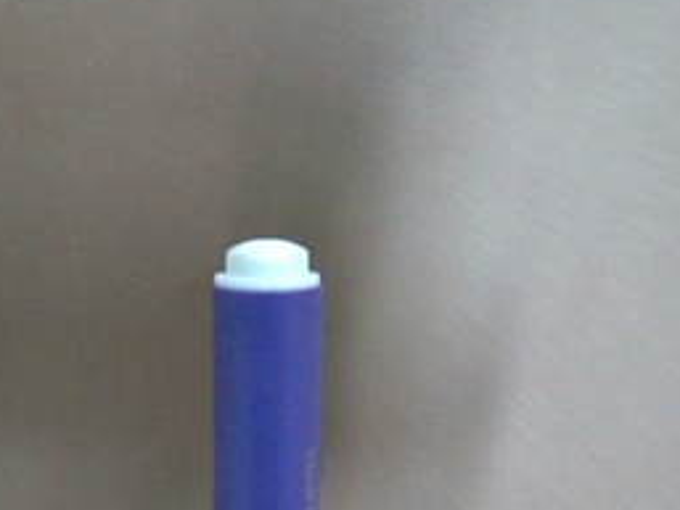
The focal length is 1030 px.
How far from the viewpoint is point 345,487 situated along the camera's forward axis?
0.701 ft

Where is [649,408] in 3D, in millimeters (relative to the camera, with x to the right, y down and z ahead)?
(64, 32, 212)

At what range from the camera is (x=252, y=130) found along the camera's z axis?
207 mm

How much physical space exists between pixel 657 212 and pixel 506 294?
0.04 meters

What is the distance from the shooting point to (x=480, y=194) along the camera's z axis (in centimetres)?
20.8

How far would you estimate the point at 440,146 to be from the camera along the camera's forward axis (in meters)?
0.21

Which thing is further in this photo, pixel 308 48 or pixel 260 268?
pixel 308 48

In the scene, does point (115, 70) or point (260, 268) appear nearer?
point (260, 268)

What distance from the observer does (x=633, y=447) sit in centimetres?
21.3

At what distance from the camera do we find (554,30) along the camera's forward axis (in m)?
0.20

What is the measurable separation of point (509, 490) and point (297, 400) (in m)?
0.09

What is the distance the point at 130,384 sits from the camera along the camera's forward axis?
21.2cm

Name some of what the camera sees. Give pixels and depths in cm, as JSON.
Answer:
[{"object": "purple pen", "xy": [263, 474], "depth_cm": 14.0}]

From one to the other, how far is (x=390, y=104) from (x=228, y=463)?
3.60 inches

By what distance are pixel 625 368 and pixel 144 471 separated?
0.10 meters

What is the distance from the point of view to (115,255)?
209 mm

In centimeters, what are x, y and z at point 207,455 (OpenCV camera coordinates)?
(-2.8, 4.2, 21.3)
